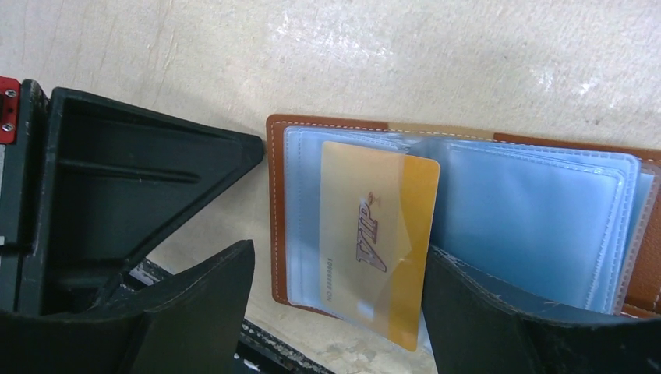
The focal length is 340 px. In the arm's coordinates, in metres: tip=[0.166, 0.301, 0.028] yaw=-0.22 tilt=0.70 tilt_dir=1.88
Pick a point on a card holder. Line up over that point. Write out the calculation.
Card holder: pixel (277, 202)
Going straight down, the gripper lands at: (338, 246)
Offset right in the picture ≈ -0.037 m
Offset up in the picture ≈ 0.014 m
Picture right, in the arm's axes = (cos(yaw), sin(yaw)) = (cos(-0.22), sin(-0.22)) = (0.976, -0.218)
Picture up, in the arm's axes = (-sin(yaw), cos(yaw)) = (0.218, 0.976)
Move = offset right × picture right + offset up × picture up = -0.037 × (0.976, -0.218) + 0.014 × (0.218, 0.976) = (-0.033, 0.022) m
New position = tip + move = (0.166, 0.301) + (-0.033, 0.022) = (0.133, 0.323) m
Length of the move = √((-0.033)² + 0.022²) = 0.040 m
Lined up before moving (within 0.02 m)? 0.040 ≥ 0.02, so no
